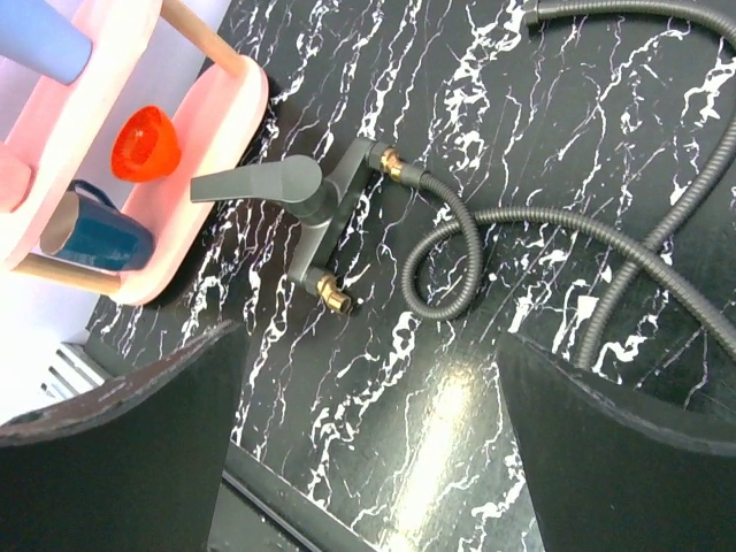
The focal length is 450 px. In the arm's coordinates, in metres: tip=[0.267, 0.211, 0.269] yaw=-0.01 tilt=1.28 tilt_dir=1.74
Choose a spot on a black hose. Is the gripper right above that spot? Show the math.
Black hose: pixel (711, 23)
Spot straight below the gripper: (537, 403)
Error right in the picture ~ 0.175 m
Error up in the picture ~ 0.281 m
Picture right, in the arm's axes = (cos(yaw), sin(yaw)) = (cos(-0.01), sin(-0.01)) = (1.000, -0.010)
Picture up, in the arm's axes = (-sin(yaw), cos(yaw)) = (0.010, 1.000)
Move = error right * picture right + error up * picture up = 0.175 * (1.000, -0.010) + 0.281 * (0.010, 1.000) = (0.178, 0.279) m
New position = tip + move = (0.267, 0.211) + (0.178, 0.279) = (0.445, 0.490) m
Length of the move = sqrt(0.178**2 + 0.279**2) = 0.331 m
Lined up (within 0.02 m)? 0.331 >= 0.02, so no
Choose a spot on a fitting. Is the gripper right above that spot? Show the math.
Fitting: pixel (338, 301)
Spot straight below the gripper: (537, 403)
Error right in the picture ~ -0.174 m
Error up in the picture ~ 0.106 m
Picture right, in the arm's axes = (cos(yaw), sin(yaw)) = (cos(-0.01), sin(-0.01)) = (1.000, -0.010)
Picture up, in the arm's axes = (-sin(yaw), cos(yaw)) = (0.010, 1.000)
Move = error right * picture right + error up * picture up = -0.174 * (1.000, -0.010) + 0.106 * (0.010, 1.000) = (-0.173, 0.108) m
New position = tip + move = (0.267, 0.211) + (-0.173, 0.108) = (0.094, 0.319) m
Length of the move = sqrt((-0.173)**2 + 0.108**2) = 0.204 m
Lined up (within 0.02 m)? 0.204 >= 0.02, so no
